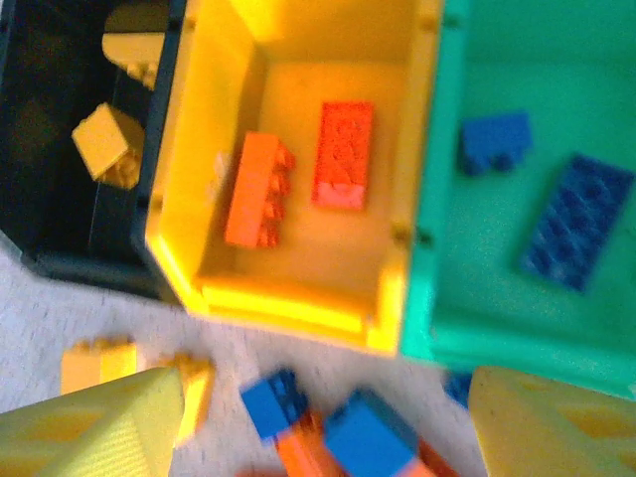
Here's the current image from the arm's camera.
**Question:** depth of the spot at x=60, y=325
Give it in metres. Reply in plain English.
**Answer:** In this image, the depth of the spot at x=60, y=325 is roughly 0.289 m.

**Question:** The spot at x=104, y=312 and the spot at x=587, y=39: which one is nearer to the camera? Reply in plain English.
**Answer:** For the spot at x=104, y=312 versus the spot at x=587, y=39, closer to the camera is the spot at x=587, y=39.

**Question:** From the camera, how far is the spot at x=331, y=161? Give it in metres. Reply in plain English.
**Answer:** Relative to the camera, the spot at x=331, y=161 sits at a depth of 0.231 m.

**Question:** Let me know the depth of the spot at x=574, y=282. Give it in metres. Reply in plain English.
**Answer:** Along the camera's viewing axis, the spot at x=574, y=282 is 0.186 m out.

